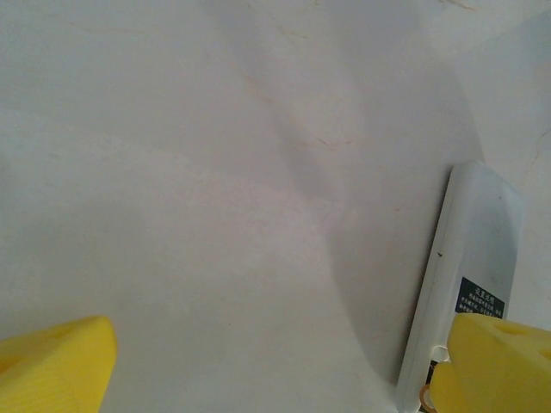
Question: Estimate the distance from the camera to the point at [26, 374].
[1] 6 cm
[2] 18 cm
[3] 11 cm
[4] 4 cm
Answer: 1

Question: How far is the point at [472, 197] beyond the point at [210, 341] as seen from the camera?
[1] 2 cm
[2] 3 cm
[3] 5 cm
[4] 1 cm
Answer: 3

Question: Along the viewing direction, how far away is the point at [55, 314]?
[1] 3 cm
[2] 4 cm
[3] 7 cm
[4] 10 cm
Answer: 4

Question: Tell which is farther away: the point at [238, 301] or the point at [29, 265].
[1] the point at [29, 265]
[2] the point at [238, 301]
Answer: 2

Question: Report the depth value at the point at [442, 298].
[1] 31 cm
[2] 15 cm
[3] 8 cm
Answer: 2

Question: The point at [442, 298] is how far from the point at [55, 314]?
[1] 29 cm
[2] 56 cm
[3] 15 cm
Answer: 3

